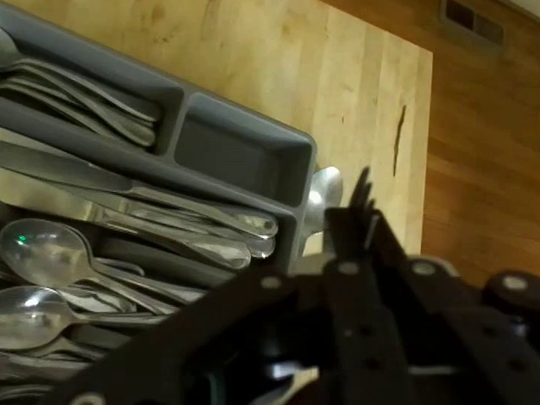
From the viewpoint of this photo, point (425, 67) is 0.62 metres away.
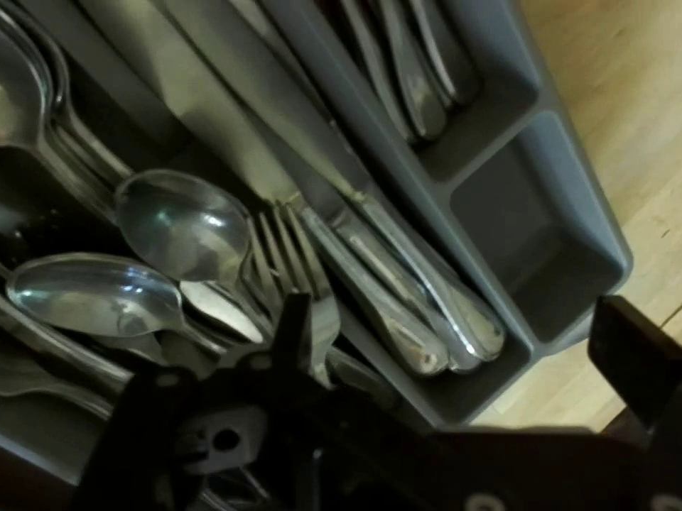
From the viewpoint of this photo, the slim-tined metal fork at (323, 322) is 0.22 metres away.
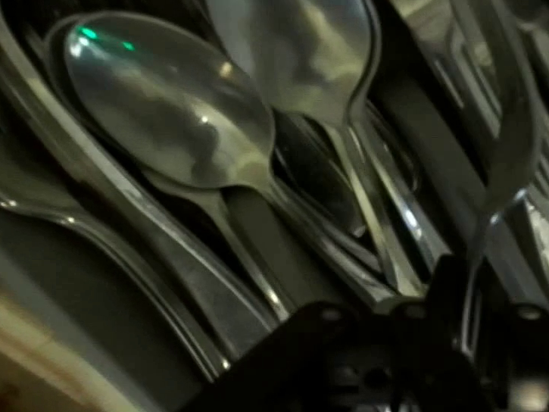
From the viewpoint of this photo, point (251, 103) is 0.16 metres away.
